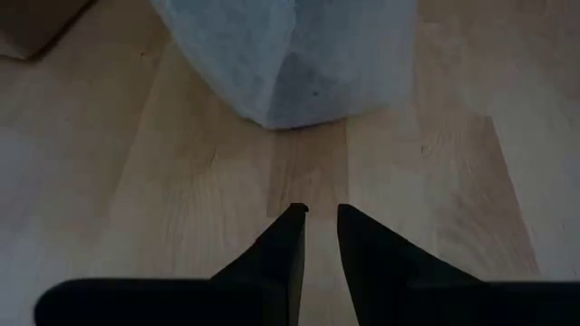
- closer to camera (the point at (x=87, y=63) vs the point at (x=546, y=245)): the point at (x=546, y=245)
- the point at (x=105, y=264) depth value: 14.5 centimeters
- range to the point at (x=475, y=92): 18.0 centimeters
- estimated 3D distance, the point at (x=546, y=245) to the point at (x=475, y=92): 9.4 centimeters
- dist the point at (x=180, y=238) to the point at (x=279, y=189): 5.6 centimeters
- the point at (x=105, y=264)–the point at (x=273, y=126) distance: 11.3 centimeters
